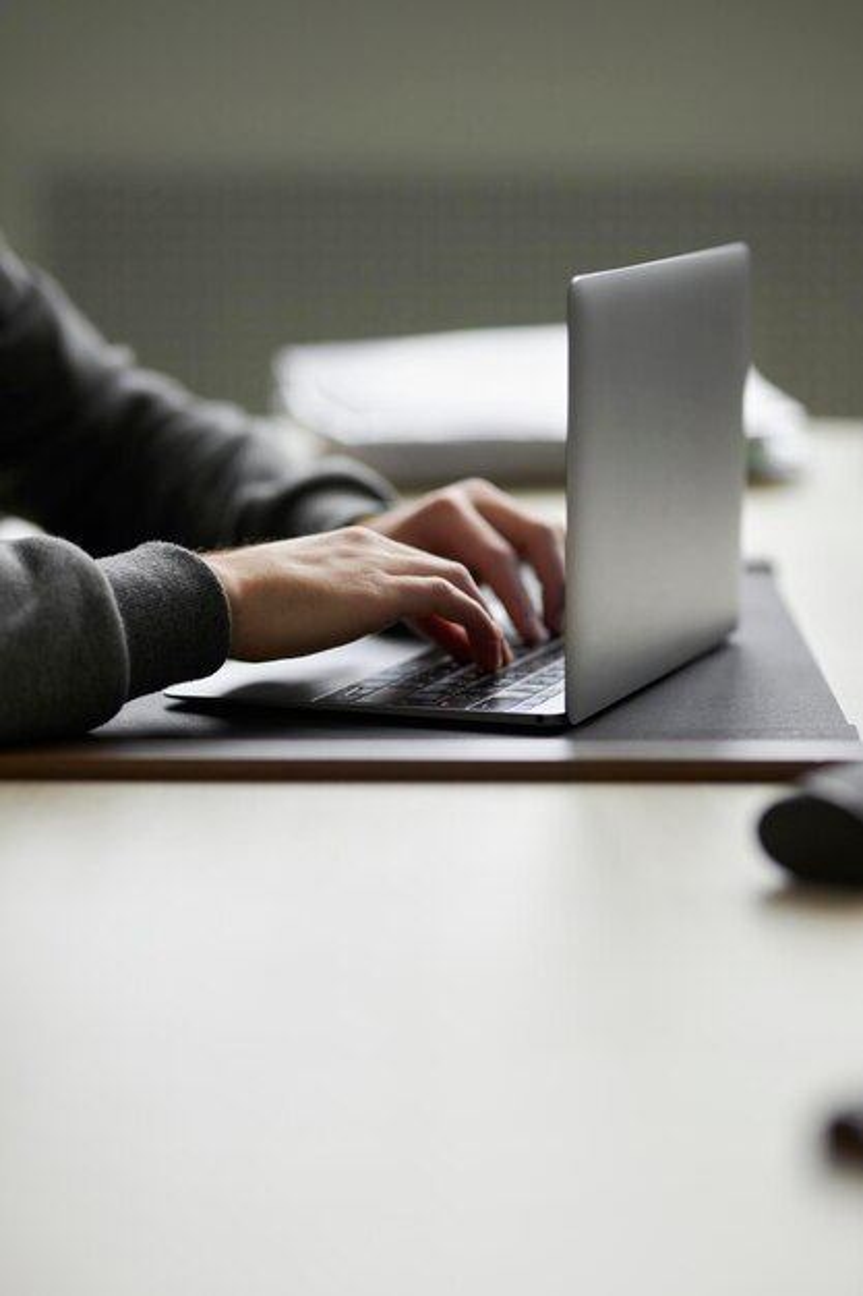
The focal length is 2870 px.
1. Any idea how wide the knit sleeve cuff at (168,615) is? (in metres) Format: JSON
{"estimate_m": 0.07}
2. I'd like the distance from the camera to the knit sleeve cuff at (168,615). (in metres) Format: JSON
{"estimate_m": 1.36}
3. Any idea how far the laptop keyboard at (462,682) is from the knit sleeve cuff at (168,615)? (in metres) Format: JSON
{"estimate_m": 0.16}
